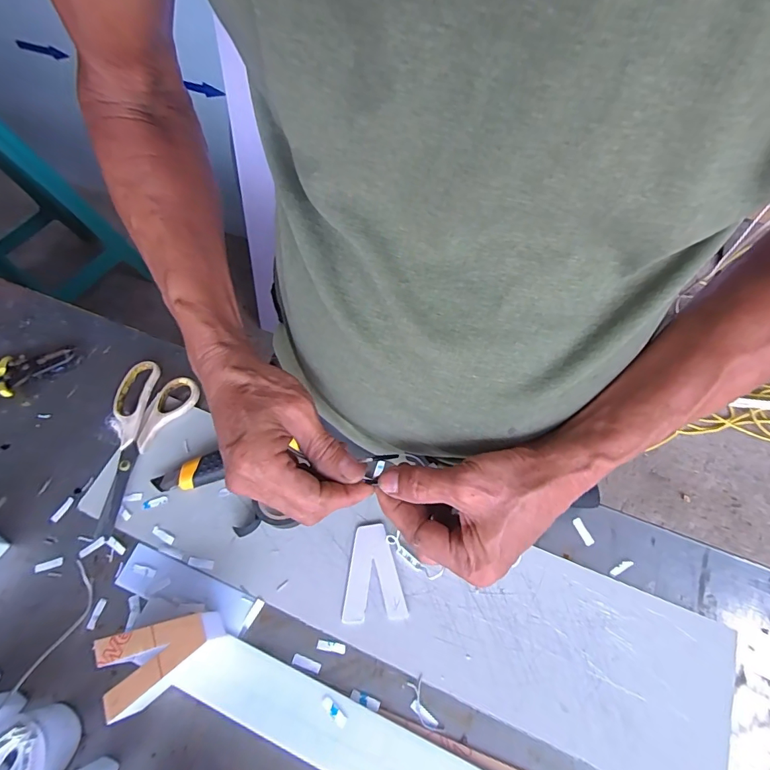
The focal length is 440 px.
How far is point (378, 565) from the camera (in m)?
0.399
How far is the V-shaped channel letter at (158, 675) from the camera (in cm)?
36.1
